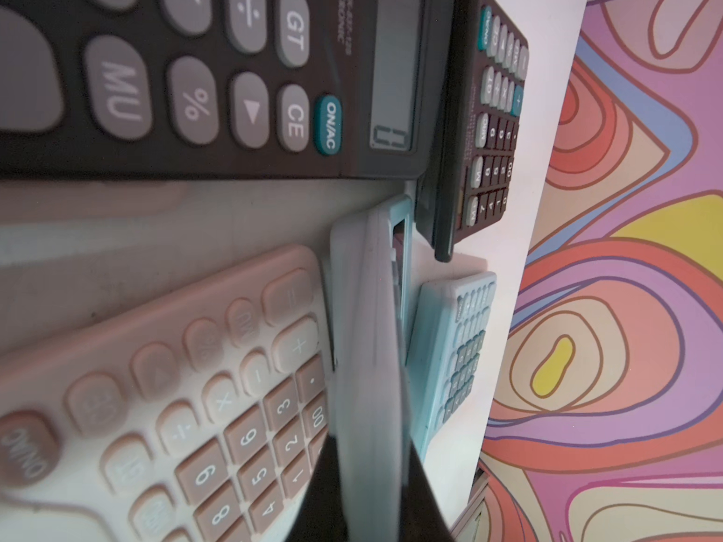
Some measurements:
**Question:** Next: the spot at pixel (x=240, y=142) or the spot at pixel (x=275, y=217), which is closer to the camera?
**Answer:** The spot at pixel (x=240, y=142).

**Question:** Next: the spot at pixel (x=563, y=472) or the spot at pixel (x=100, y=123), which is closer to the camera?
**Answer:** The spot at pixel (x=100, y=123).

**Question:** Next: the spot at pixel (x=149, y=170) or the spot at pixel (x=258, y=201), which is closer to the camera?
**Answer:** The spot at pixel (x=149, y=170).

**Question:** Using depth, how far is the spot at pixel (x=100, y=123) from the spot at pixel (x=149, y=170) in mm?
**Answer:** Approximately 12 millimeters.

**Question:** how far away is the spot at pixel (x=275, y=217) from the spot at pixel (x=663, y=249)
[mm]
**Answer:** Approximately 417 millimeters.

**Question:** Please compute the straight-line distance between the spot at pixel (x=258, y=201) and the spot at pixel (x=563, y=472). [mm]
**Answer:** Approximately 523 millimeters.

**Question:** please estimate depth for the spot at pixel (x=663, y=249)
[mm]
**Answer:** Approximately 332 millimeters.

